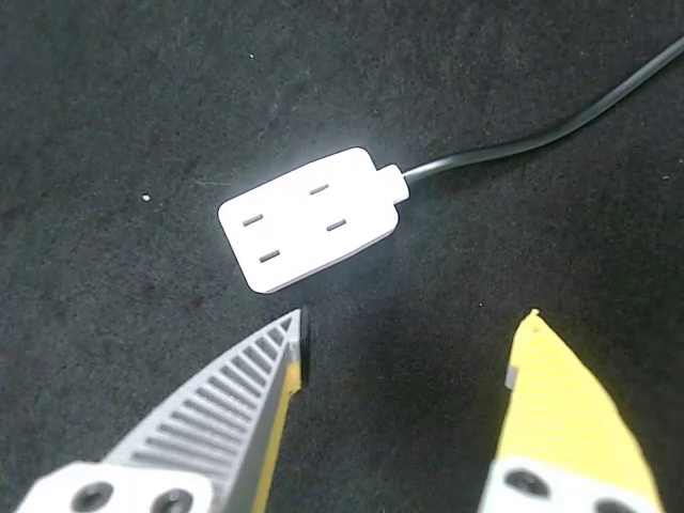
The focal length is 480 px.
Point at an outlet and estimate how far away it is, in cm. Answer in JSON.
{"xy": [309, 218], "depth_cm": 14.3}
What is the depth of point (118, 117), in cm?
16.5
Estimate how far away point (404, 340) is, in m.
0.16
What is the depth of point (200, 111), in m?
0.17
